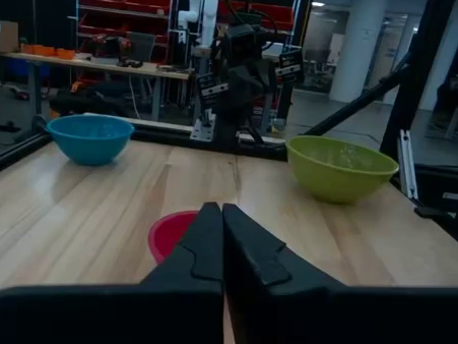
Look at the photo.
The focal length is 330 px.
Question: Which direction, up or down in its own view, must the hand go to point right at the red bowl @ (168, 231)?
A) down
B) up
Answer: A

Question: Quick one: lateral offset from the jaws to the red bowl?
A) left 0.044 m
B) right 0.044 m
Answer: A

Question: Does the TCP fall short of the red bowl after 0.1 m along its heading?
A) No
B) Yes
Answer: B

